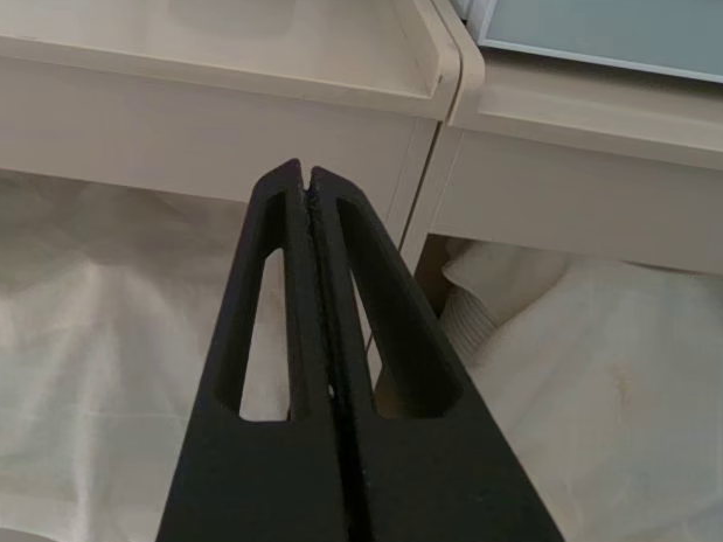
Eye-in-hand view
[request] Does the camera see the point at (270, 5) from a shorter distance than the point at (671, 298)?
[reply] Yes.
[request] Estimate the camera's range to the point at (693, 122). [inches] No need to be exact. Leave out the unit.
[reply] 23
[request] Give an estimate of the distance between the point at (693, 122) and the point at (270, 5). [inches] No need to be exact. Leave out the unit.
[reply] 13
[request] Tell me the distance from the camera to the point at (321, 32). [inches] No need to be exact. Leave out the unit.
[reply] 22
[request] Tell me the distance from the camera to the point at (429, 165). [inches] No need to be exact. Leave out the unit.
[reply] 22
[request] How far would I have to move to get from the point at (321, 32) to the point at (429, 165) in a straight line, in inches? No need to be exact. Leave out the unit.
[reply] 5
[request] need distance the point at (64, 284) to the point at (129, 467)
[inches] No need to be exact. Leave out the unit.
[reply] 8
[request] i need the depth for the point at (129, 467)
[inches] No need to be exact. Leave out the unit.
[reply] 30
